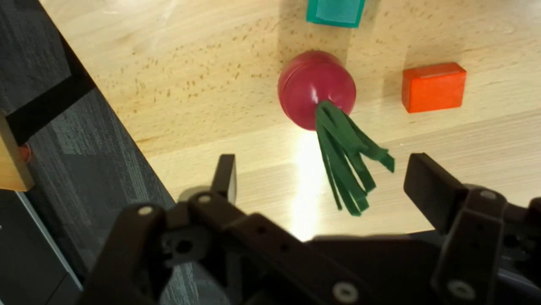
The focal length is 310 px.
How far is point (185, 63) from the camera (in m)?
0.24
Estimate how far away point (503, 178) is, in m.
0.28
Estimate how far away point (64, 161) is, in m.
1.47
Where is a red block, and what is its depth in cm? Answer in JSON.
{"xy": [433, 83], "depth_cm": 21.8}
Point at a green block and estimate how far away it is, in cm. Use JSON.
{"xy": [337, 13], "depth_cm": 19.0}
